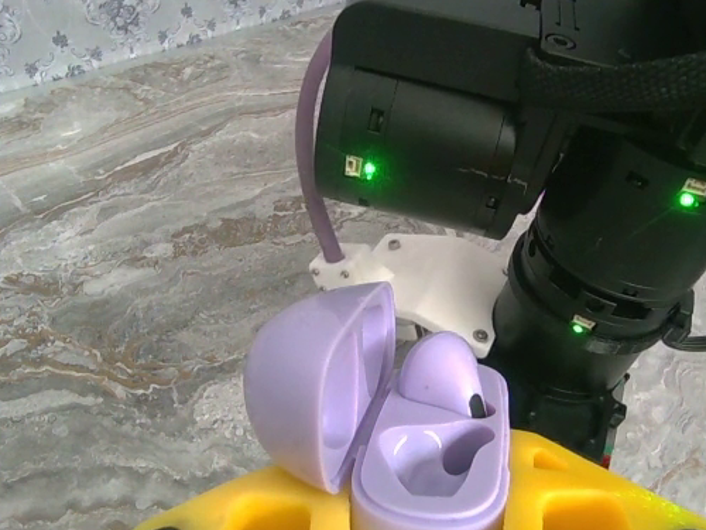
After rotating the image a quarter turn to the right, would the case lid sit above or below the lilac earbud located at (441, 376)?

above

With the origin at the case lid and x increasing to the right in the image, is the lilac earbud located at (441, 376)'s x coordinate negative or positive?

positive

